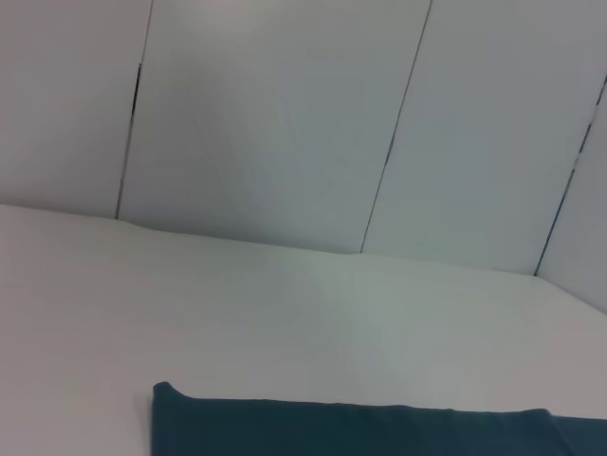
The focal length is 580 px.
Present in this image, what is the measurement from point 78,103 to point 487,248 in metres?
0.726

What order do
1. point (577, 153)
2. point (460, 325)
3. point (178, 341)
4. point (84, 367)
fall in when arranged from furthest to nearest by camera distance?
1. point (577, 153)
2. point (460, 325)
3. point (178, 341)
4. point (84, 367)

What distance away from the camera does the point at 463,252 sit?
1.041 meters

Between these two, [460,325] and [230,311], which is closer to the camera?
[230,311]

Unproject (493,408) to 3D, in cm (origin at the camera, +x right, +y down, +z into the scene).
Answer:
(19.1, 17.1, 56.7)

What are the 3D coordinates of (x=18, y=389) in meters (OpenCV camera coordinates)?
(-0.199, 0.112, 0.418)

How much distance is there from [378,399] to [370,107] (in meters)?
0.494

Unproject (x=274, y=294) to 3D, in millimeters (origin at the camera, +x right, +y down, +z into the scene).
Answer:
(-28, 78, 710)

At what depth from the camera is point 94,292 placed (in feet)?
1.964

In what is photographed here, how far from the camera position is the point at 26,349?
469mm

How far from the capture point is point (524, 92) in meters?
0.969

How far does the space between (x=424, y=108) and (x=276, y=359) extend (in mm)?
529

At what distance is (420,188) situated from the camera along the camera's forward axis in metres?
0.964

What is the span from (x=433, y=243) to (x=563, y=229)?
26.5cm

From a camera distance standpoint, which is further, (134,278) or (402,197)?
(402,197)

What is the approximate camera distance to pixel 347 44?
0.838 metres

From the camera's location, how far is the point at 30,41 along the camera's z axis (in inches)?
28.03

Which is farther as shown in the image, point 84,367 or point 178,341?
point 178,341

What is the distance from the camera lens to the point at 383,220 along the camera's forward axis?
0.960m

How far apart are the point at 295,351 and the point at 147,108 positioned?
40.2 centimetres

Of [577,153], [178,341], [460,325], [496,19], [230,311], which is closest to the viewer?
[178,341]

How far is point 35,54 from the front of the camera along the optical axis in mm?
719

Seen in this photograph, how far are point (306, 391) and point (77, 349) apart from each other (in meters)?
0.198
